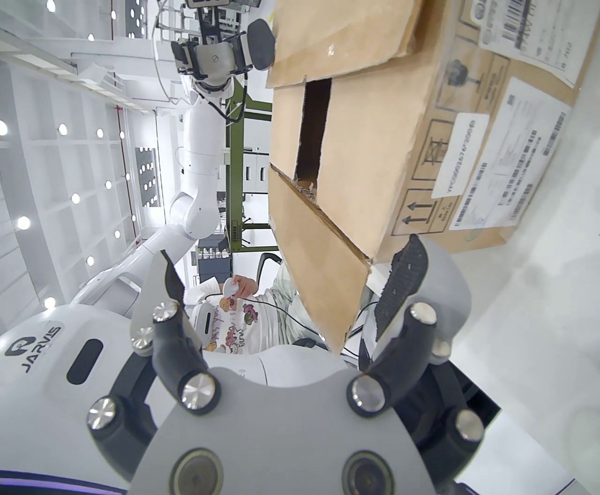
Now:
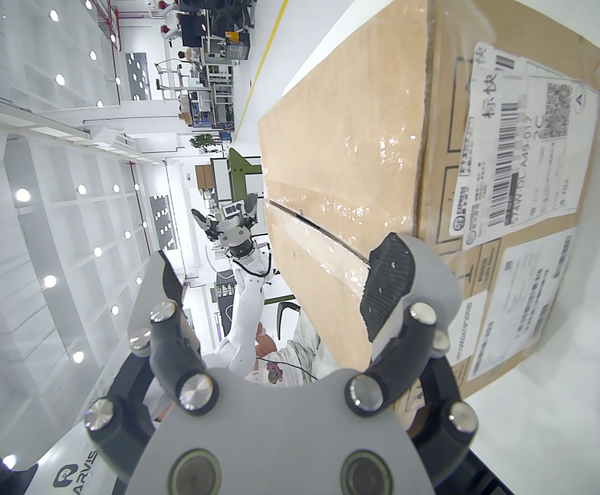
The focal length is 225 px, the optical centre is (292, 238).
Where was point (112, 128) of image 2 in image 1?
[102, 65]
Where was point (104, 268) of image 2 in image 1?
[82, 216]
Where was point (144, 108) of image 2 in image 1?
[138, 48]
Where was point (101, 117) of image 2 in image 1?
[90, 51]
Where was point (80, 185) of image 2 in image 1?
[61, 125]
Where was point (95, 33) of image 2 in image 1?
out of view
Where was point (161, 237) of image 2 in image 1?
[144, 193]
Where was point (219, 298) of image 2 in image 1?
[199, 261]
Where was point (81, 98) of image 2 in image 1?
[71, 29]
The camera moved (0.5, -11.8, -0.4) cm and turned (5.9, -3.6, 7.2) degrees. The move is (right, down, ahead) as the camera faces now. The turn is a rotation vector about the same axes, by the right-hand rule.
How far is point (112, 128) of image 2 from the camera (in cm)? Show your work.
Same point in image 1: (102, 65)
Lens distortion: too large to triangulate
Depth by eye ≈ 536.5 cm
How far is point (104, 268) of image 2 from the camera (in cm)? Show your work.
Same point in image 1: (82, 216)
Lens distortion: too large to triangulate
Depth by eye ≈ 534.8 cm
